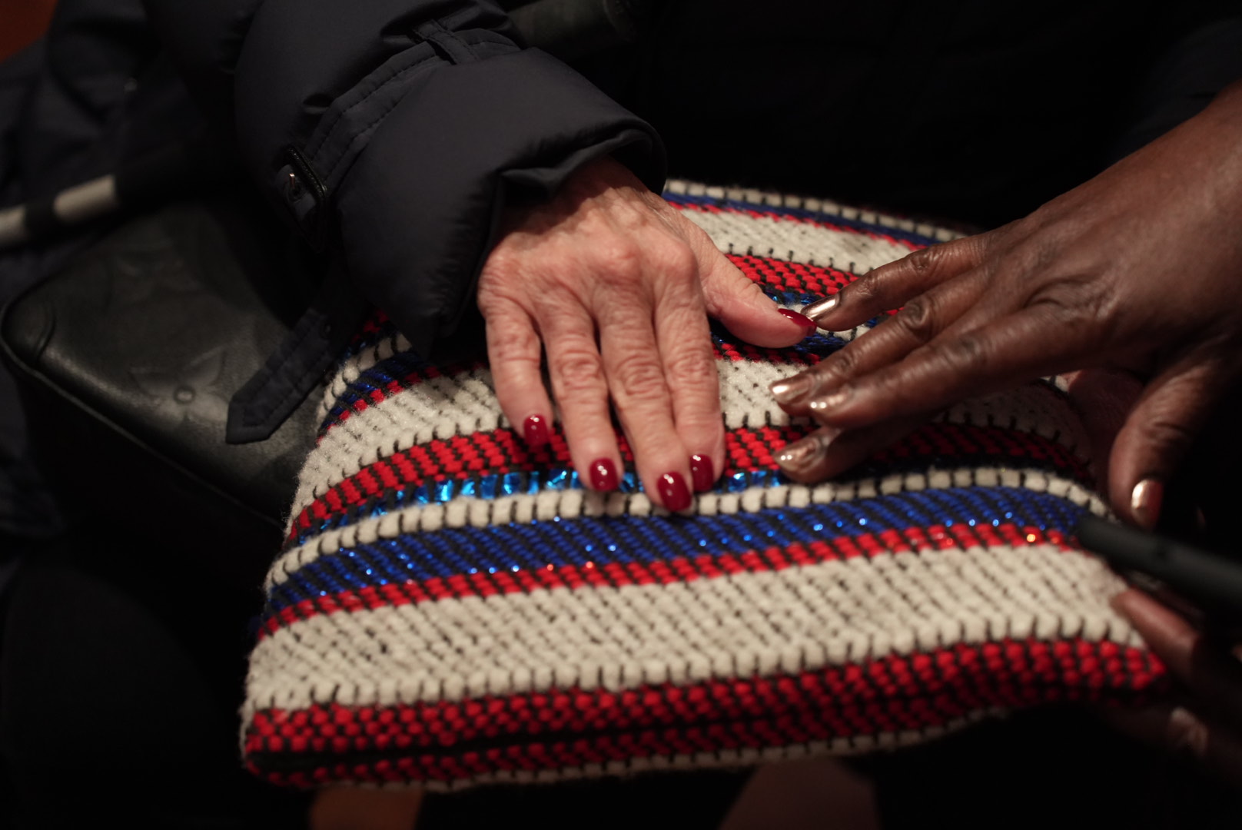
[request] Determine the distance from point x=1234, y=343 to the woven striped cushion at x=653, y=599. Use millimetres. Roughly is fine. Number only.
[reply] 257
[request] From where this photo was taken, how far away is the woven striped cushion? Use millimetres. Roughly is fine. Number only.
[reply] 398
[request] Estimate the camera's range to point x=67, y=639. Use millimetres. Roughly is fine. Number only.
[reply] 592
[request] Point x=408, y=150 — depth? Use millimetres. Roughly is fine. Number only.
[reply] 432
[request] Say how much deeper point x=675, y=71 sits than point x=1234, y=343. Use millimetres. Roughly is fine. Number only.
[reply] 147
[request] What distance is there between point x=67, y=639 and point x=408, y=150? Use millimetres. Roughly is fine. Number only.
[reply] 376
